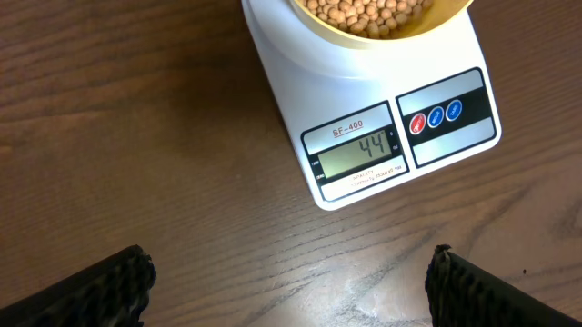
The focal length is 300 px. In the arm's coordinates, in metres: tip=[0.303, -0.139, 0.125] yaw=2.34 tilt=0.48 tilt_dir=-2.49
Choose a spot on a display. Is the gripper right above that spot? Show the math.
Display: at (365, 150)
Going straight down, the gripper lands at: (281, 210)
Error right in the picture ≈ 0.059 m
Error up in the picture ≈ 0.047 m
Picture right, in the arm's axes = (cos(yaw), sin(yaw)) = (cos(2.34), sin(2.34)) = (-0.696, 0.718)
Picture up, in the arm's axes = (-sin(yaw), cos(yaw)) = (-0.718, -0.696)
Move = error right × picture right + error up × picture up = 0.059 × (-0.696, 0.718) + 0.047 × (-0.718, -0.696) = (-0.075, 0.010) m
New position = tip + move = (0.303, -0.139) + (-0.075, 0.010) = (0.228, -0.129) m
Distance to move = √((-0.075)² + 0.010²) = 0.076 m
Lined up (within 0.02 m)? 0.076 ≥ 0.02, so no
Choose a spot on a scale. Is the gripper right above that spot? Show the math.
Scale: at (388, 109)
Going straight down, the gripper lands at: (281, 210)
Error right in the picture ≈ 0.075 m
Error up in the picture ≈ 0.076 m
Picture right, in the arm's axes = (cos(yaw), sin(yaw)) = (cos(2.34), sin(2.34)) = (-0.696, 0.718)
Picture up, in the arm's axes = (-sin(yaw), cos(yaw)) = (-0.718, -0.696)
Move = error right × picture right + error up × picture up = 0.075 × (-0.696, 0.718) + 0.076 × (-0.718, -0.696) = (-0.107, 0.001) m
New position = tip + move = (0.303, -0.139) + (-0.107, 0.001) = (0.196, -0.138) m
Distance to move = √((-0.107)² + 0.001²) = 0.107 m
Lined up (within 0.02 m)? 0.107 ≥ 0.02, so no
